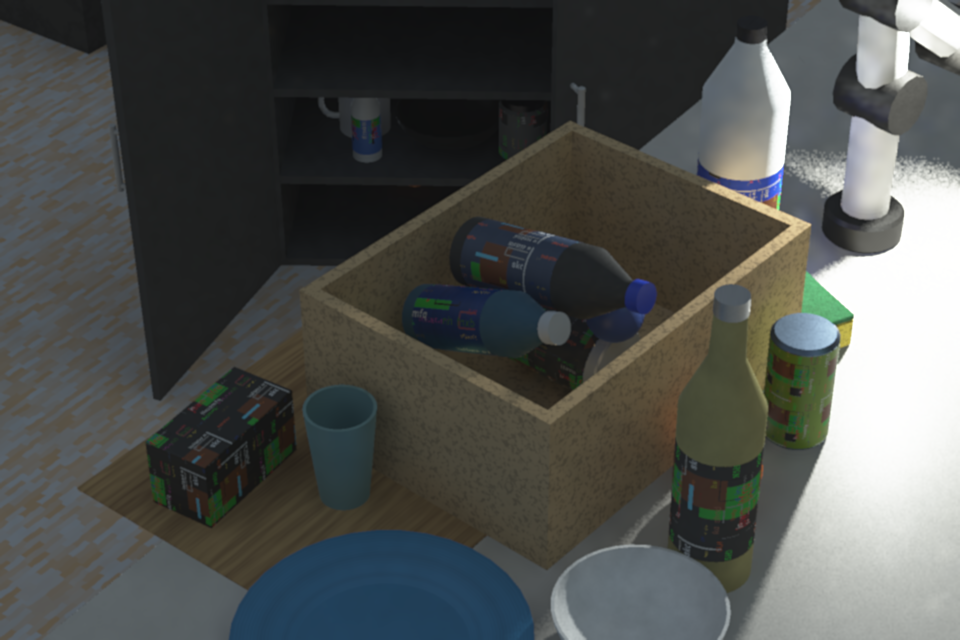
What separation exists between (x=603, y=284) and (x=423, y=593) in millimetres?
324

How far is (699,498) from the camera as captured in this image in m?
1.701

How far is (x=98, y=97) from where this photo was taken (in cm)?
399.8

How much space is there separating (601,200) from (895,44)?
1.121 ft

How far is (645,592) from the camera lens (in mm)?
1755

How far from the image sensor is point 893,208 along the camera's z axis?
2198 millimetres

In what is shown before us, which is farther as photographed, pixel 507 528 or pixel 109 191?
pixel 109 191

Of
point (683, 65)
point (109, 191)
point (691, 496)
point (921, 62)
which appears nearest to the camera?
point (691, 496)

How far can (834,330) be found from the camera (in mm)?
1873

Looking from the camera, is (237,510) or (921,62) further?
(921,62)

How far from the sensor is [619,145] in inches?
80.59

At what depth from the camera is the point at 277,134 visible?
337.2cm

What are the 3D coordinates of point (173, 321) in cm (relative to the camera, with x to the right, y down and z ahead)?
(-49.1, 0.2, 318.9)

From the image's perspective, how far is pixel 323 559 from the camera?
1780mm

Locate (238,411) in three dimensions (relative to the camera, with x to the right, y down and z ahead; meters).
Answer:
(-0.225, 0.085, 1.852)

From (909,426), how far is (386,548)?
1.769 ft

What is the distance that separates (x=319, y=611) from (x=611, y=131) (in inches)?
61.17

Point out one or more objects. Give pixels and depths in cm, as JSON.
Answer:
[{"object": "box", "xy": [221, 446], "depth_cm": 181.2}]
